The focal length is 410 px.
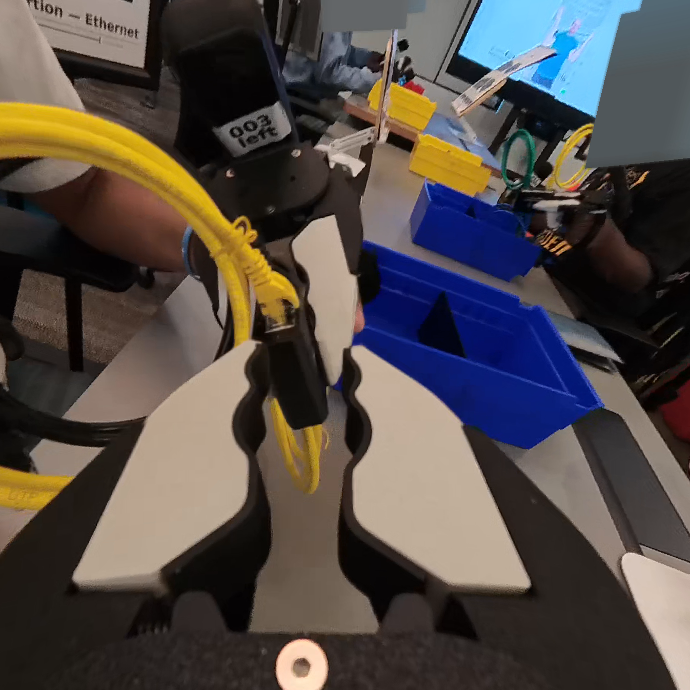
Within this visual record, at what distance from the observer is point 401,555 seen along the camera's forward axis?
64 millimetres

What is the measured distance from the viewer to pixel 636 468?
0.59 m

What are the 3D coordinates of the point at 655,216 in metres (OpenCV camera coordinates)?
(0.747, -0.303, 1.121)

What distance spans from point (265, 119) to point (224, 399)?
191 mm

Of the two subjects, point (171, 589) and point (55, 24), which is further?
point (55, 24)

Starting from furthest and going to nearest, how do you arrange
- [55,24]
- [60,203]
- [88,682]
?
[55,24], [60,203], [88,682]

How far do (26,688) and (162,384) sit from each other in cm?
37.3

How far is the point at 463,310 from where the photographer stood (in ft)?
2.08

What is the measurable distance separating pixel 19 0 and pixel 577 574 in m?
0.47

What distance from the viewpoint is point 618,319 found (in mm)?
1318

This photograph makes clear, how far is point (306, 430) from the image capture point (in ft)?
0.67

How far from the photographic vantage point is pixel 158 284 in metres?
1.63

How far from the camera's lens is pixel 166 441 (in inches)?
3.25

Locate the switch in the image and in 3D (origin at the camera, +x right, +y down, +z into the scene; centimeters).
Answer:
[296, 386], at (-2.2, 1.9, 17.5)

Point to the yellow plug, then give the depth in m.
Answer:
[275, 303], 0.170 m

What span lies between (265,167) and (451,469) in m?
0.22

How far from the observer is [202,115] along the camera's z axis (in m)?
0.22

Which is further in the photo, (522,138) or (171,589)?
(522,138)

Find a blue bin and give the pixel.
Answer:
(507,370)

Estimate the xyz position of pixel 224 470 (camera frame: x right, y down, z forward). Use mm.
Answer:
(-24, 25, 77)
